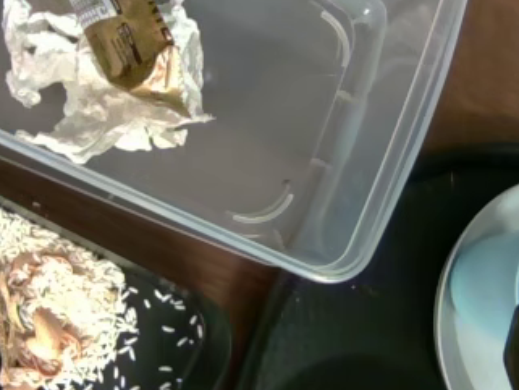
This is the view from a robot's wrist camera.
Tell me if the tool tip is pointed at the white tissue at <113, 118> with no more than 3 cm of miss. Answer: nope
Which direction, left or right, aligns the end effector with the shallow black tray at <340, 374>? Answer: right
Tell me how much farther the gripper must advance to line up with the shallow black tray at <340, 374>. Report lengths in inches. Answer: 5.8 in
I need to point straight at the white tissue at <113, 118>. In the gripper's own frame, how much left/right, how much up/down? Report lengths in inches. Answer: left 2.8 in, down 1.2 in
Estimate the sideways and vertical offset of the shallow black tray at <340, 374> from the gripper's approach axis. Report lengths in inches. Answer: right 1.9 in, down 7.2 in
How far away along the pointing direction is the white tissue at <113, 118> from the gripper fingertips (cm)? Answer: 17.3 cm
